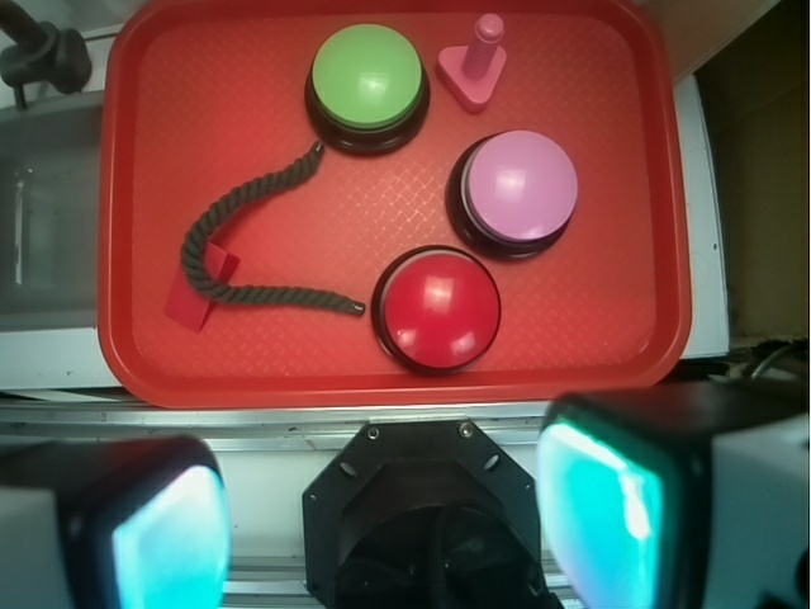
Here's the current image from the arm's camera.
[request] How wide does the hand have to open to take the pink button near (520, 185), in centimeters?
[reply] 7.2 centimeters.
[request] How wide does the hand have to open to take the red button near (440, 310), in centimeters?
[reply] 8.0 centimeters.
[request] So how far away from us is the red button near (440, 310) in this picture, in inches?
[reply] 10.2 inches.
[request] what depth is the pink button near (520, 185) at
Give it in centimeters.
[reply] 25.9 centimeters.
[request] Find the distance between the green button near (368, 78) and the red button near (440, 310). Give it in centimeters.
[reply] 15.5 centimeters.
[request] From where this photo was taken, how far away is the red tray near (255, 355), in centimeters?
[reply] 28.7 centimeters.
